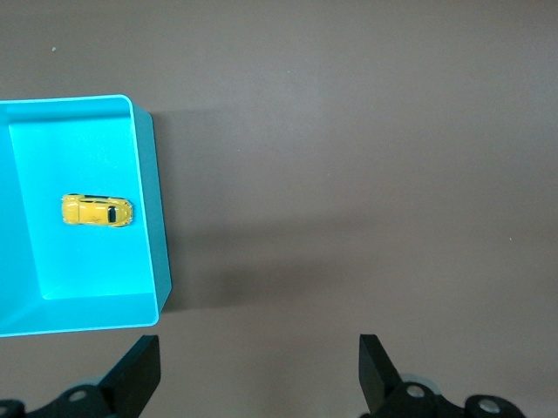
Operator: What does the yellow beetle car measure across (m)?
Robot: Approx. 0.044m.
